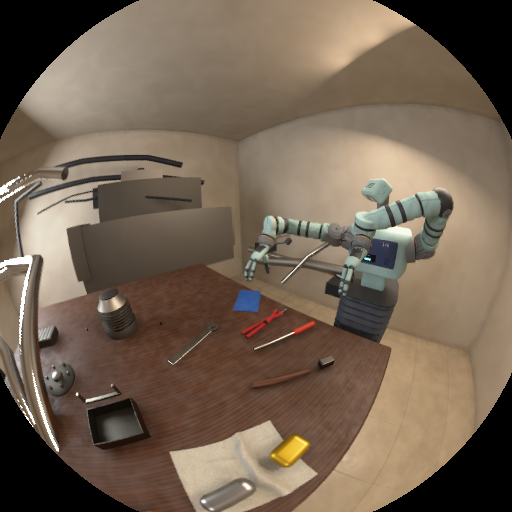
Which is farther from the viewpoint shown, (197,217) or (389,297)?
(197,217)

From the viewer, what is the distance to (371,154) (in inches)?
49.59

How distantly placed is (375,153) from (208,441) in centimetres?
227.4

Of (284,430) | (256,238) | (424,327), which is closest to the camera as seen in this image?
(284,430)

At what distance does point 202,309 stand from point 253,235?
215.0cm

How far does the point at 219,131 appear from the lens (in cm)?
211.6

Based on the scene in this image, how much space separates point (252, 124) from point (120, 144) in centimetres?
187.8

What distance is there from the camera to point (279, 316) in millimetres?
768

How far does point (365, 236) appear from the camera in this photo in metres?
0.418

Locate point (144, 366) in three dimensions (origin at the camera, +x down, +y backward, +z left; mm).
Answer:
(406, -435, 410)

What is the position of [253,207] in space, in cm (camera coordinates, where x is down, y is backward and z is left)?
(-80.3, -273.1, 4.1)

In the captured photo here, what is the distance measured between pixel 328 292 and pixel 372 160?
143.5cm

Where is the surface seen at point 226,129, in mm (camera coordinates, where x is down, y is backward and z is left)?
(-1938, -2069, 452)

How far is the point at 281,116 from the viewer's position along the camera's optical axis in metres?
1.693

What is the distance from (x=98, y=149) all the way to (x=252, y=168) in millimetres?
2387

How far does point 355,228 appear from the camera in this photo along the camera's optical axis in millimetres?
457

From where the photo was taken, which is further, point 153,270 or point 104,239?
point 153,270

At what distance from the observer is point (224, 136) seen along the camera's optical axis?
2335mm

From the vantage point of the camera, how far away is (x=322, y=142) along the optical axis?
5.297ft

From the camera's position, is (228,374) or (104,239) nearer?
(228,374)

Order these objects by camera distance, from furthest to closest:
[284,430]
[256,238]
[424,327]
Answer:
[256,238] > [424,327] > [284,430]

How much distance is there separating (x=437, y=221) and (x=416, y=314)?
1671mm

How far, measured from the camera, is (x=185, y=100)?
45.33 inches
